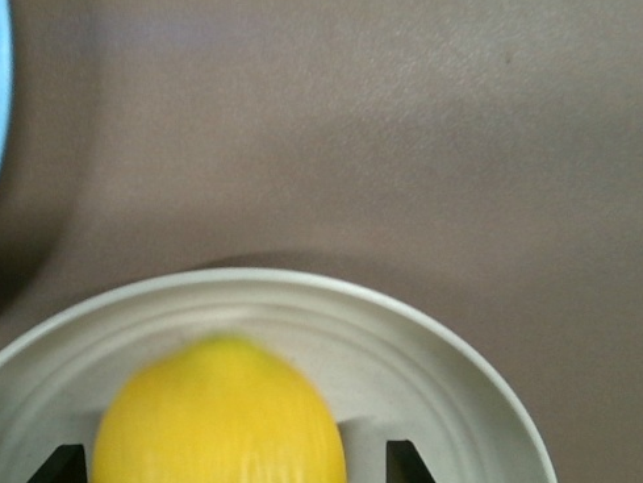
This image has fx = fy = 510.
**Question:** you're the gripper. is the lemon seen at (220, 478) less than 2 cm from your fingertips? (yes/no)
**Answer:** No

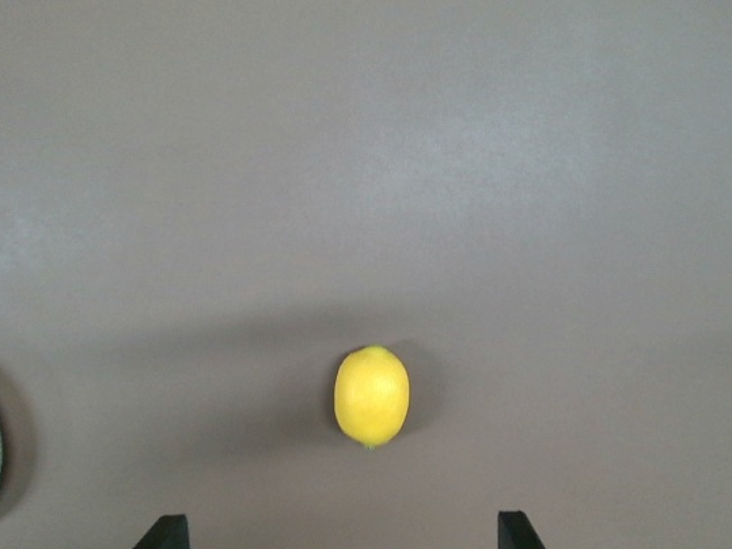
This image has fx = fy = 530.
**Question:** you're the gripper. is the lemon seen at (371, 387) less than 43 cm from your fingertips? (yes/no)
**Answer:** Yes

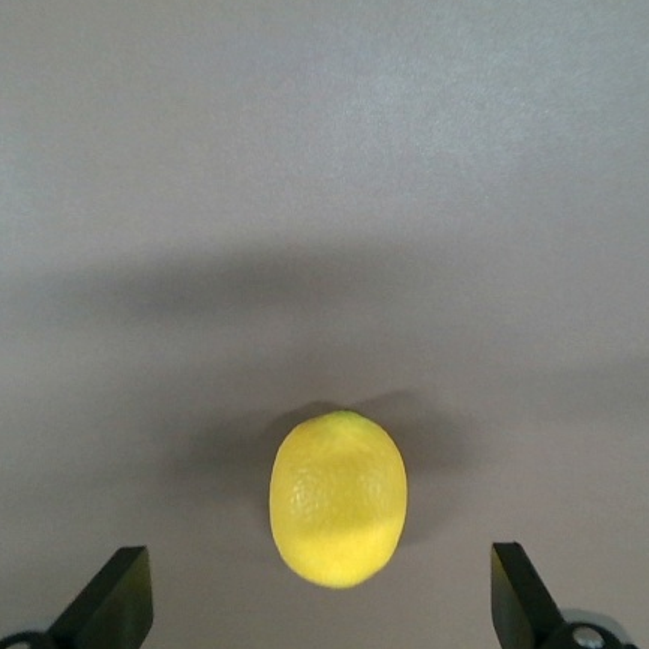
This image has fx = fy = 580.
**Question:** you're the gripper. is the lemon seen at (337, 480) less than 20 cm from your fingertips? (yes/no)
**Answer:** Yes

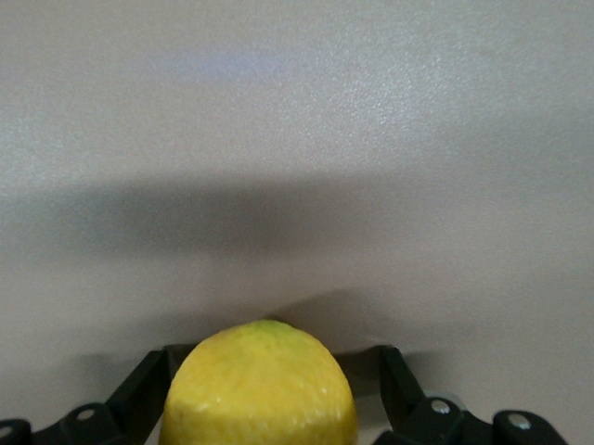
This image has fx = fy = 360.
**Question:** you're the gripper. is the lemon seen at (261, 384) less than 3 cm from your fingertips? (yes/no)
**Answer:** No

